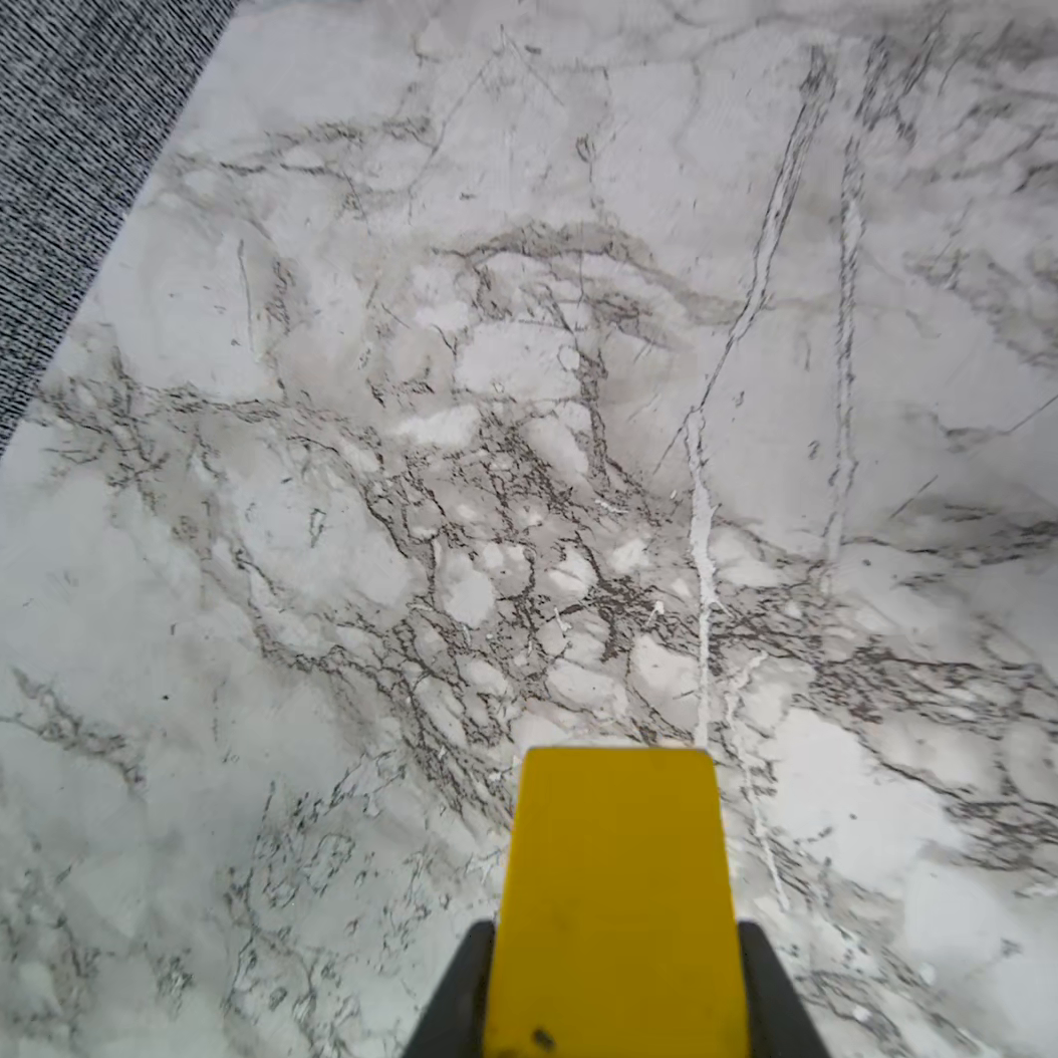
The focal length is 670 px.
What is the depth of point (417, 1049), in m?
0.070
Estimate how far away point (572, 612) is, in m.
0.261
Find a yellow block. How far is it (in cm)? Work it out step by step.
Position in the image: (618, 1010)
Endpoints: (489, 973), (740, 971)
Size in the image = √((740 − 489)² + (973 − 971)²) = 251 px
Real size ≈ 3.1 cm
Depth = focal length × real size / size in the image = 670 × 3.1 / 251 = 8.3 cm
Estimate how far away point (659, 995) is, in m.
0.080
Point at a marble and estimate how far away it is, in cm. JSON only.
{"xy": [946, 408], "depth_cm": 23.8}
